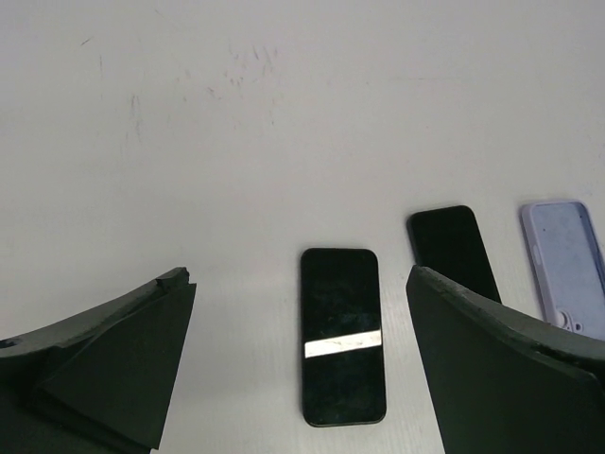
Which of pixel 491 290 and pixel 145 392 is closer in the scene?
pixel 145 392

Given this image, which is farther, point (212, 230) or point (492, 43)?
point (492, 43)

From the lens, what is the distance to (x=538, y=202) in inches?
14.76

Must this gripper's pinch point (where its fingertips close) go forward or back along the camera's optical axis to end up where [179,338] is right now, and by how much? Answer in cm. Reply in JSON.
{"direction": "back", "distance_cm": 1.8}

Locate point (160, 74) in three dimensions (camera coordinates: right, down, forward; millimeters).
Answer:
(-135, -147, 347)

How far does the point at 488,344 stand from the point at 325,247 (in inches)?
9.62

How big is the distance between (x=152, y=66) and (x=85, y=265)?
0.632ft

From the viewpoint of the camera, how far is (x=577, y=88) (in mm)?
425

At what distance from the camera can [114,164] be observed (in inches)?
12.56

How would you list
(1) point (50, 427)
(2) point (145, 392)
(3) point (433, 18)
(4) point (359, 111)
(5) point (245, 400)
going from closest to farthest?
(1) point (50, 427)
(2) point (145, 392)
(5) point (245, 400)
(4) point (359, 111)
(3) point (433, 18)

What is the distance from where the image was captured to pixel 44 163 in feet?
1.019

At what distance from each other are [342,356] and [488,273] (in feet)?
0.522

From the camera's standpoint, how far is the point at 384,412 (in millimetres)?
304

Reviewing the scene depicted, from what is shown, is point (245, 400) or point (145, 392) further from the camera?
point (245, 400)

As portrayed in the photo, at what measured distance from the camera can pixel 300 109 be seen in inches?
14.22

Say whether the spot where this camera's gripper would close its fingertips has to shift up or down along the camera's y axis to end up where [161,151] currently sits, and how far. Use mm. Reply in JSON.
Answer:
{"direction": "up", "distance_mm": 88}

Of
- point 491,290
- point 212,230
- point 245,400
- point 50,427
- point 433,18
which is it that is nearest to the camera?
point 50,427

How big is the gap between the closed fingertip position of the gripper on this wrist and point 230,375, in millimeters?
184

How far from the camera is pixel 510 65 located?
41.8 cm

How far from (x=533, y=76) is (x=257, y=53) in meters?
0.313

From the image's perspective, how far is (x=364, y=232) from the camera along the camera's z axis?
341 millimetres

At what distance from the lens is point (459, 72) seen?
0.403 m

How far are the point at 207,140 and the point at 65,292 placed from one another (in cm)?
17.2

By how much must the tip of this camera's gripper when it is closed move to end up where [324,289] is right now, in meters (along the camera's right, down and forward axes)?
(0.018, 0.033, 0.169)

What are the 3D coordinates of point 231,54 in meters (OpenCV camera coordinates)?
(-0.071, -0.174, 0.364)

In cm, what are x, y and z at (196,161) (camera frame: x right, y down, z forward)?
(-9.6, -6.2, 33.1)

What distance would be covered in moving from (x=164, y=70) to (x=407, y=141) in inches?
9.65
